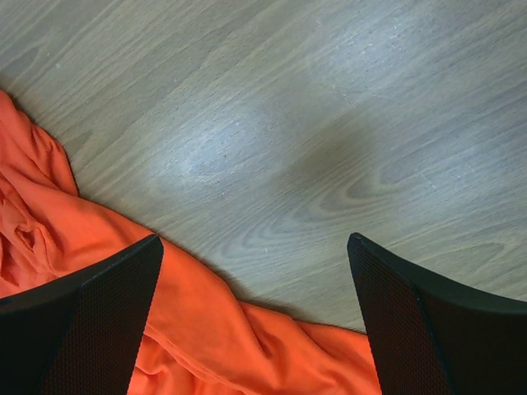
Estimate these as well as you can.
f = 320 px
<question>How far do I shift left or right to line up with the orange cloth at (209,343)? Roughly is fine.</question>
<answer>Left: 4 centimeters</answer>
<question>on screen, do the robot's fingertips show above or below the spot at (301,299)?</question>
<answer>Above</answer>
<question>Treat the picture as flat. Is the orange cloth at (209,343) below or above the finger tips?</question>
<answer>Below</answer>
